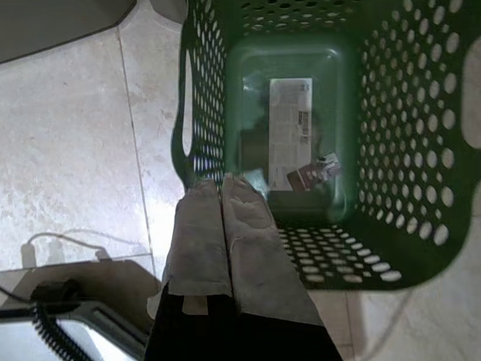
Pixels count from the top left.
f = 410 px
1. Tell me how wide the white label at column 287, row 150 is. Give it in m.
0.068
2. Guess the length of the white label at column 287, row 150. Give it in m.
0.183
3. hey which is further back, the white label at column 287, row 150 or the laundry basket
white label
